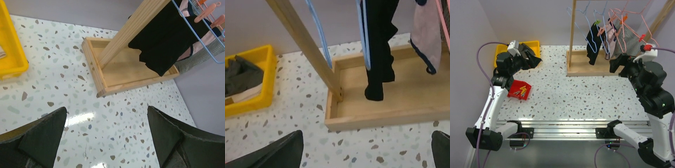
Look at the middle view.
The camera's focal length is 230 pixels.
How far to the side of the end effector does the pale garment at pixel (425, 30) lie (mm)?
90 millimeters right
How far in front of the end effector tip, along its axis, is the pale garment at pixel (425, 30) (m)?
0.245 meters
